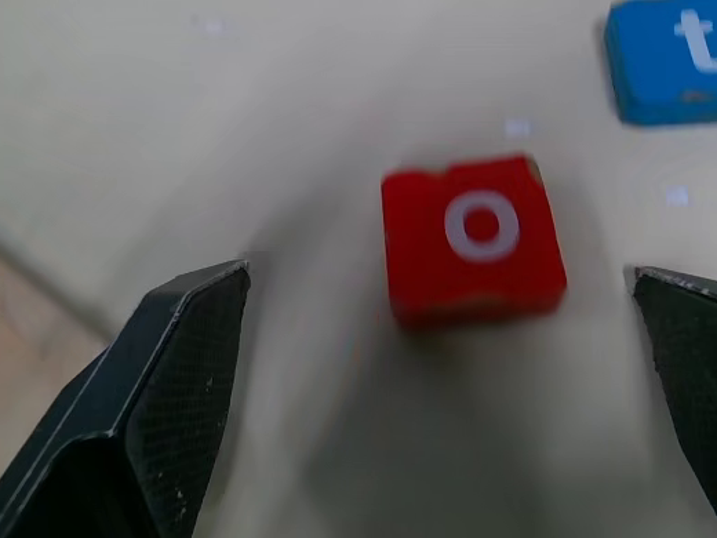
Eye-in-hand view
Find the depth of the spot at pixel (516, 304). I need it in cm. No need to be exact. 9 centimetres
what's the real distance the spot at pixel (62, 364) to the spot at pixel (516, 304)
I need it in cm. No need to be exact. 8 centimetres
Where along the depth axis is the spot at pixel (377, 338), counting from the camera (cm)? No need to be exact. 10 centimetres
